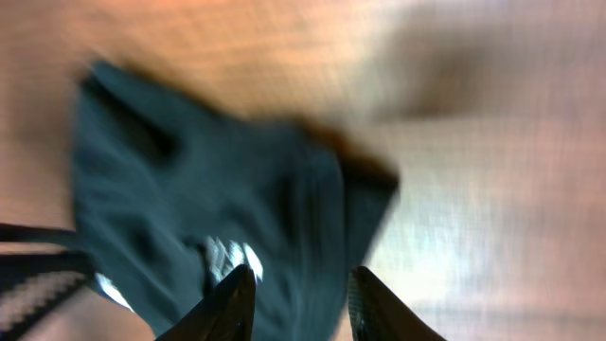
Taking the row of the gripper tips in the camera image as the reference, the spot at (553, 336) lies below it.
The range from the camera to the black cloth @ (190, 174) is 179 mm.
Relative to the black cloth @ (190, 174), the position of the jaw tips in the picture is lower.
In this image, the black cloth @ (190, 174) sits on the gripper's left.
